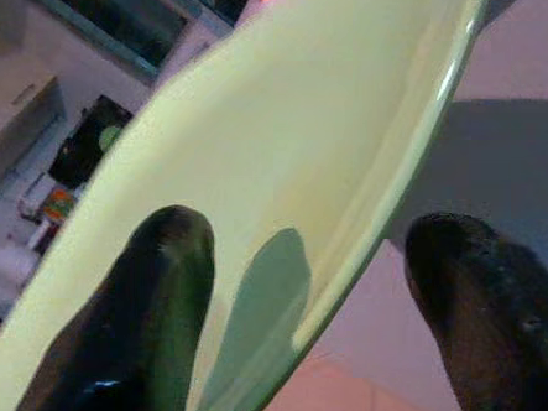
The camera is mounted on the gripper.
For the point at (131, 269) versus the point at (410, 84), closer to the camera is the point at (131, 269).
A string stretched from the point at (541, 271) to the point at (131, 162) would measure 242 mm.
The camera depth at the point at (204, 254) is 97 mm.
The direct distance between the point at (401, 12) and the point at (204, 254) works out to 89 mm.
